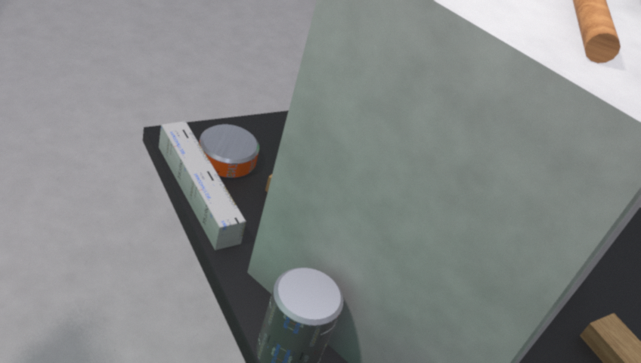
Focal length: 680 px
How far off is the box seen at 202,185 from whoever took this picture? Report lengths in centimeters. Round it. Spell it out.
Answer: Eighty-eight centimetres.
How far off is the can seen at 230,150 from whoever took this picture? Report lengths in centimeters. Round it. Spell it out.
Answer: Ninety-five centimetres.
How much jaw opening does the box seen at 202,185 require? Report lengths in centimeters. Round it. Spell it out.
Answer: Five centimetres.
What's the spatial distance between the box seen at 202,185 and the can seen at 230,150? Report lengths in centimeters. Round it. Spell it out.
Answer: Ten centimetres.
